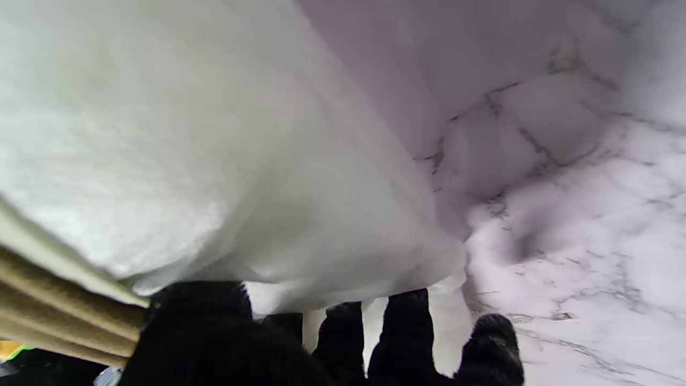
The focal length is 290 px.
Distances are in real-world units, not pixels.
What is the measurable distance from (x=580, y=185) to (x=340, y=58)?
11.2cm

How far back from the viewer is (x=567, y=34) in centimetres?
8.8

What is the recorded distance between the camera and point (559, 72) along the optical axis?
9.5cm

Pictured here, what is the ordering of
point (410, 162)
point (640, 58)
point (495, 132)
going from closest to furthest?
1. point (640, 58)
2. point (495, 132)
3. point (410, 162)

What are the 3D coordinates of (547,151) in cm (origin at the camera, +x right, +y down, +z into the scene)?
(8.4, -2.1, 11.5)

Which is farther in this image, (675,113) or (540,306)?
(540,306)

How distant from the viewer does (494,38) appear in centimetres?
9.4

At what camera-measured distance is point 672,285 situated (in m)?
0.143

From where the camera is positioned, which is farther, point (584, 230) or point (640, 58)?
point (584, 230)

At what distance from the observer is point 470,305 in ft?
0.701

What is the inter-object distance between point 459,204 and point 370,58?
0.273 ft

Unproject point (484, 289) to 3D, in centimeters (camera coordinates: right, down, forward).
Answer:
(9.8, 5.6, 19.3)

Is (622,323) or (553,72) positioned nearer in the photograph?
(553,72)

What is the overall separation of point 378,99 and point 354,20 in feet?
0.100

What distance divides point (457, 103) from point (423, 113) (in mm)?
14

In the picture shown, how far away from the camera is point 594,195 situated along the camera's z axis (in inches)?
4.83

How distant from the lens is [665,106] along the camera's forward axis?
0.304 ft

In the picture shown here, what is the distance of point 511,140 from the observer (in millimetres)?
117

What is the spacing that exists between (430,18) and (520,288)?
16.5cm

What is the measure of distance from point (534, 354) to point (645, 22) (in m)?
0.245

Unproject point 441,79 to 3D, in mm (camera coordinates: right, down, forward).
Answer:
(39, -46, 108)

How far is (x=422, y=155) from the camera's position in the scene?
0.443 feet

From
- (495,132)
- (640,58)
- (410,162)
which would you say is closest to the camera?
(640,58)
